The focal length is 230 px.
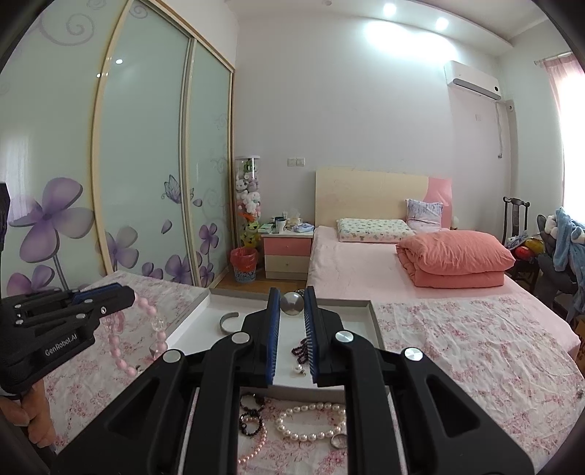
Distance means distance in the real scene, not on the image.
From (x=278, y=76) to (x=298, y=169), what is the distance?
109.6 centimetres

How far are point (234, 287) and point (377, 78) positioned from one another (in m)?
2.616

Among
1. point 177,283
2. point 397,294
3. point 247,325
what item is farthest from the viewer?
point 397,294

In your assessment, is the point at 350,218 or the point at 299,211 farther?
the point at 299,211

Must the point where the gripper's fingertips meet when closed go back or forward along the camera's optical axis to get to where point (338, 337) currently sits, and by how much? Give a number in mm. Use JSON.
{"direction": "back", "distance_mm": 58}

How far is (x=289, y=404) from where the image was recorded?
0.724 feet

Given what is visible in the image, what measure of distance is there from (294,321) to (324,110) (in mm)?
2222

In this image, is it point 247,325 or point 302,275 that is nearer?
point 247,325

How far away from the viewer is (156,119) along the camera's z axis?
110.9cm

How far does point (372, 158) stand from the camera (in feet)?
6.893

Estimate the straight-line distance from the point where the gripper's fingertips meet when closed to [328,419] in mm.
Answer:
192

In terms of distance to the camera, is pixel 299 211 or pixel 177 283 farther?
pixel 299 211

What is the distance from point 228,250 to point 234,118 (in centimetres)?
145.5

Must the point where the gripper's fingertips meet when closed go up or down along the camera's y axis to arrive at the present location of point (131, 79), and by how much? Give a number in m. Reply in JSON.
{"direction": "up", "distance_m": 0.933}

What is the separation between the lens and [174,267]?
145.2cm

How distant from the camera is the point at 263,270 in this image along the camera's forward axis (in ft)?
7.522

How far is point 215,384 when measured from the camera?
0.165 ft

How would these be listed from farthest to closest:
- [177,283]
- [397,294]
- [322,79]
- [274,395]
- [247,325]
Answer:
[322,79] > [397,294] > [177,283] > [274,395] > [247,325]

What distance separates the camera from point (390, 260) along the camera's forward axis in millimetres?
1436

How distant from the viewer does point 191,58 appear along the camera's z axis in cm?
121.3

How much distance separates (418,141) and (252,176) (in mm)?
1780

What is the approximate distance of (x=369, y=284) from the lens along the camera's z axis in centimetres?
115.9

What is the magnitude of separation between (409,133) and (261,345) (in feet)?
8.294

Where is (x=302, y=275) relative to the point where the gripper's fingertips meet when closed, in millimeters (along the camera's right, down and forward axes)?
(94, 323, 1987)

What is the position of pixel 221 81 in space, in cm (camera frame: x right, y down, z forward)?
(-71.7, -157.7, 181.0)

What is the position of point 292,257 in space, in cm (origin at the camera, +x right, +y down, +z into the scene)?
(0.2, 19.0, 209.2)

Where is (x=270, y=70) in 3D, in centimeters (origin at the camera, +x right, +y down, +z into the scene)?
(-23.9, -183.2, 198.2)
